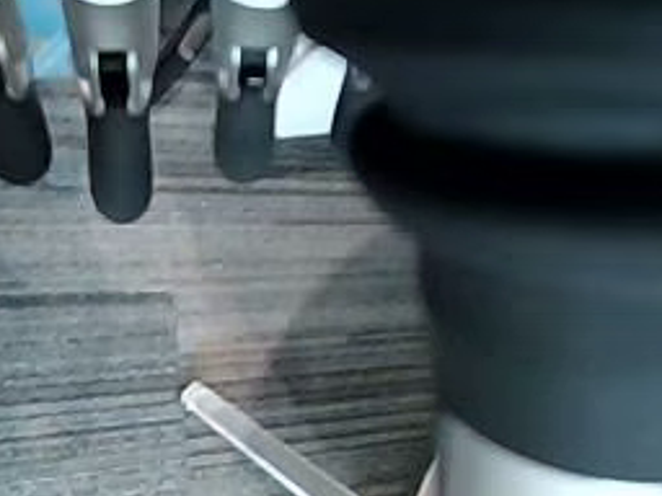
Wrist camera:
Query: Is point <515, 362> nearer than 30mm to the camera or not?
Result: No
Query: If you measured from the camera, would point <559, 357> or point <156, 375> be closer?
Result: Point <559, 357>
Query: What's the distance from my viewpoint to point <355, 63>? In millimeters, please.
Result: Approx. 65mm
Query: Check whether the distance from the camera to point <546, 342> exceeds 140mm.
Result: No
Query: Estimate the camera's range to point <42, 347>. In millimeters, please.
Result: Approx. 576mm
